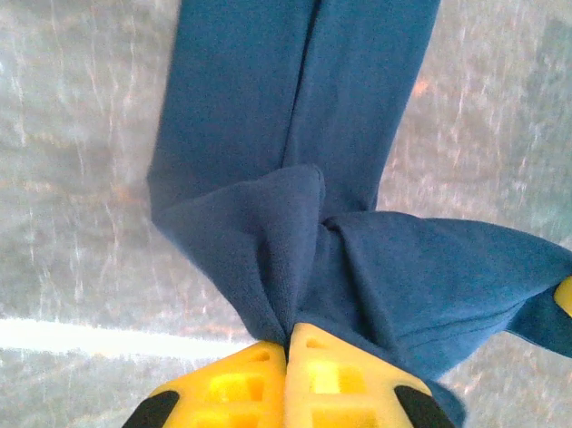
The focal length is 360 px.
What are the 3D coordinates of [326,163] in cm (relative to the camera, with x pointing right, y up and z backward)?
(3.2, 4.0, -28.3)

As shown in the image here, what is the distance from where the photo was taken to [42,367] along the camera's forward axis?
209 millimetres

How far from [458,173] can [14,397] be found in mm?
403

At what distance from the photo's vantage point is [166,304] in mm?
240

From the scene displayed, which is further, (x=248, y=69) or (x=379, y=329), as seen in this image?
(x=248, y=69)

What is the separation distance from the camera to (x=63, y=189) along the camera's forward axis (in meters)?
0.202

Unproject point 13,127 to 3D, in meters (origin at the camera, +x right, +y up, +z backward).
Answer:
(-0.146, 0.046, -0.187)

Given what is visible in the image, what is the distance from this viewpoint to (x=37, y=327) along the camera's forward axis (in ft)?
0.673

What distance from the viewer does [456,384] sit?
1.373ft

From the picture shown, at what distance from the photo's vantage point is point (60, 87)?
0.640 ft

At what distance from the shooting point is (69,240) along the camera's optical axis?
0.679 ft

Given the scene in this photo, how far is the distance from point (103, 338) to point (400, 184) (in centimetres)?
26.9

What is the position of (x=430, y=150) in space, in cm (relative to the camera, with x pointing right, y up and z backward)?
(14.0, 6.1, -34.5)

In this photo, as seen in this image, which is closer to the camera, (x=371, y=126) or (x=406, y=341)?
(x=406, y=341)

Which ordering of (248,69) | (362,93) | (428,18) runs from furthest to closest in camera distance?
(428,18), (362,93), (248,69)

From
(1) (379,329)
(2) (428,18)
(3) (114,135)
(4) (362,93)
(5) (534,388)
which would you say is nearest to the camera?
(1) (379,329)

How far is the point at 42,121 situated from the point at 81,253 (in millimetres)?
78

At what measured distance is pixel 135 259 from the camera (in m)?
0.227

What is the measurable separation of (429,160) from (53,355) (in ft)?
1.110

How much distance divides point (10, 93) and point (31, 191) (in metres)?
0.052

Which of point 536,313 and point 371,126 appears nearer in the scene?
point 536,313

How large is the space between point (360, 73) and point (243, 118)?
10.9cm

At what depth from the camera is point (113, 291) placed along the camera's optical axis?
22.3cm
